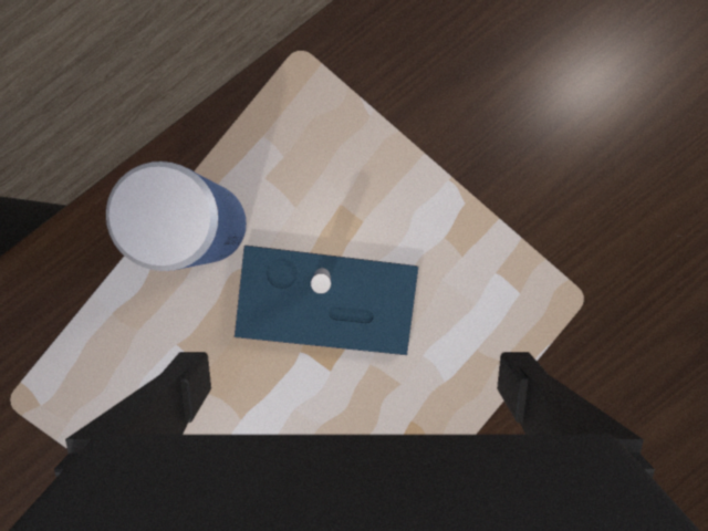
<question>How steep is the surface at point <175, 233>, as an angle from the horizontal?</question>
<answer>0°</answer>
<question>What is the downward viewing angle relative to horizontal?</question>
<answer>85°</answer>
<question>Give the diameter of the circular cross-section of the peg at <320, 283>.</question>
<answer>0.015 m</answer>
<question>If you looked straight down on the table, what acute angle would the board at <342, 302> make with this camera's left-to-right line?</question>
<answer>7°</answer>
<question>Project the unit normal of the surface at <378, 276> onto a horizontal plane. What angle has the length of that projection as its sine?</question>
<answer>0°</answer>
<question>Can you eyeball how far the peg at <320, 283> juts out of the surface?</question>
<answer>0.067 m</answer>
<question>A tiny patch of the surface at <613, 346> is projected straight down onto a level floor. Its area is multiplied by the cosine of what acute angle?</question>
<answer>0°</answer>
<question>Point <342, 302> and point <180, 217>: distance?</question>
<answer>0.163 m</answer>
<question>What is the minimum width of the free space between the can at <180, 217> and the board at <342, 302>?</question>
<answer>0.005 m</answer>
